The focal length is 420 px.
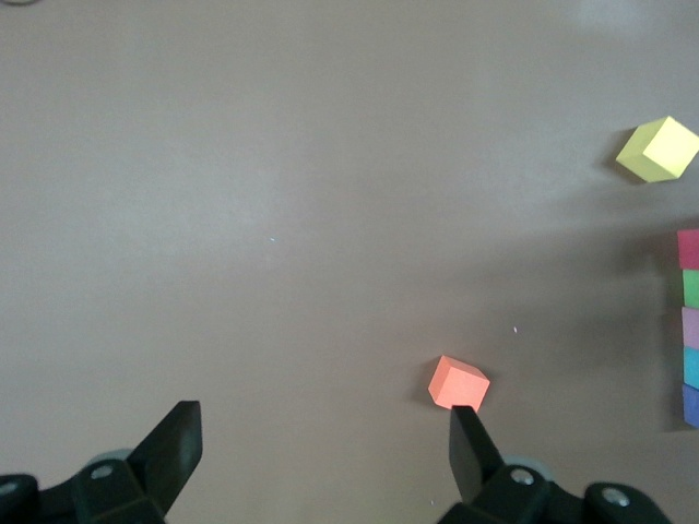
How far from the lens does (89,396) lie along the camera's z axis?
2.166 ft

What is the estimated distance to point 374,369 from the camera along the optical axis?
663 mm

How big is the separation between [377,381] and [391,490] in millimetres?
185

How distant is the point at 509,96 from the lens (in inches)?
24.81

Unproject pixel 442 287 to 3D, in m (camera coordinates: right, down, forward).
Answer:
(0.139, 0.032, 0.654)

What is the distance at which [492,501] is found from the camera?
0.096 meters

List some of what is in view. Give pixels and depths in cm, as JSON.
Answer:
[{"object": "yellow cube", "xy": [658, 150], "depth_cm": 57.6}, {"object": "orange cube", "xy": [457, 384], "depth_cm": 60.6}]

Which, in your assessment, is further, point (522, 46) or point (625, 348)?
point (625, 348)

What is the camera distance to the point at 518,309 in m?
0.659

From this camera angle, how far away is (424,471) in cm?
67.9

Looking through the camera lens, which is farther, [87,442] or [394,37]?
[87,442]

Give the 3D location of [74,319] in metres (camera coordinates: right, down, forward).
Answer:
(-0.430, 0.081, 0.649)

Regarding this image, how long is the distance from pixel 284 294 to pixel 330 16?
0.416m

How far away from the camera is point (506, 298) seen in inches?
25.88

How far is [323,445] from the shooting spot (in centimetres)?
67.3

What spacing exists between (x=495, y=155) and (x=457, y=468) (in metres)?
0.581

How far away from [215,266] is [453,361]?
39.0 cm
